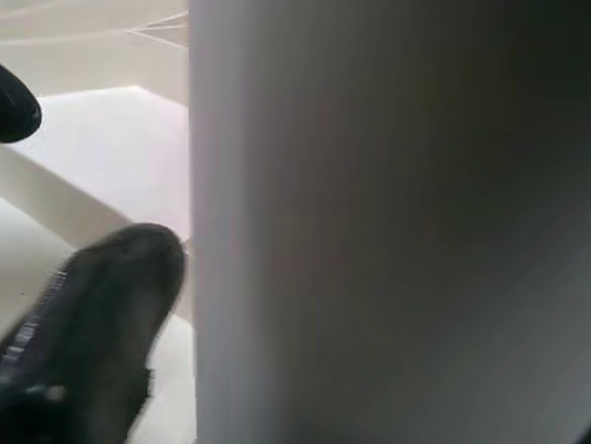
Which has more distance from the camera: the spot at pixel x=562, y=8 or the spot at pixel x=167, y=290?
the spot at pixel x=167, y=290
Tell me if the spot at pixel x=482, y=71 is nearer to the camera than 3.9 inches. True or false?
true
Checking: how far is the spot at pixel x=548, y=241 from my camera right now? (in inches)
2.3 inches
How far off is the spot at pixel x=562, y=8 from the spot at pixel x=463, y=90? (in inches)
0.4 inches
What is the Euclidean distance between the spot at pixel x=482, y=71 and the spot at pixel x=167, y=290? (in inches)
2.1 inches
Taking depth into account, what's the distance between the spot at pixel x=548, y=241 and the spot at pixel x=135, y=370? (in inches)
2.1 inches
